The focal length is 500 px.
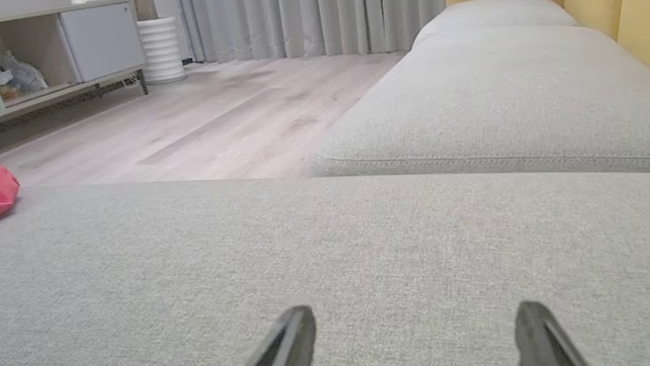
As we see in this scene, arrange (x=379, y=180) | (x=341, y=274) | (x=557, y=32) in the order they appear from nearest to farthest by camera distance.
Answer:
(x=341, y=274) < (x=379, y=180) < (x=557, y=32)

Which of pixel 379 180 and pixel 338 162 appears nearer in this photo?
pixel 379 180

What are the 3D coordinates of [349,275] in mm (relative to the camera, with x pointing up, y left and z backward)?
(-53, -14, -288)

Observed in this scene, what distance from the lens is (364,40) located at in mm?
3776

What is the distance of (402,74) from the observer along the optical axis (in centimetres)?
100.2

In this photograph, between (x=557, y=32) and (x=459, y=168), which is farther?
(x=557, y=32)

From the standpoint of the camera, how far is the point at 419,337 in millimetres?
229

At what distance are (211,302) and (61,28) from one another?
8.992ft

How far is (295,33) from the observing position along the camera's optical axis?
3.909 metres

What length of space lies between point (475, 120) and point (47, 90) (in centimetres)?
254.3

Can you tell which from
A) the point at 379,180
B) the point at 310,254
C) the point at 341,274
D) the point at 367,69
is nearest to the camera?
the point at 341,274

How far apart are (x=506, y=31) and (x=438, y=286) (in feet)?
3.964

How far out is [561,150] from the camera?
576 mm

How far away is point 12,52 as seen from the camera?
2802mm

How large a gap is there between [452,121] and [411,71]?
35.0cm

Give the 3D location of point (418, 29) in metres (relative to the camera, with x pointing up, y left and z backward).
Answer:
(1.048, -0.653, -3.642)

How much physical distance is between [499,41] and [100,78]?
228.4cm

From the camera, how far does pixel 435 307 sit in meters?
0.246

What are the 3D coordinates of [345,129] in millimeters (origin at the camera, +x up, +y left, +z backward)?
(72, -30, -727)

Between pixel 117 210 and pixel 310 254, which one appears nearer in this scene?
pixel 310 254

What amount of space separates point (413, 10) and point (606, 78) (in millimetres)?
3013

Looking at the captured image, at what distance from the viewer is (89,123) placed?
266.0 cm

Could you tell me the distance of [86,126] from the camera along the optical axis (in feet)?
8.615
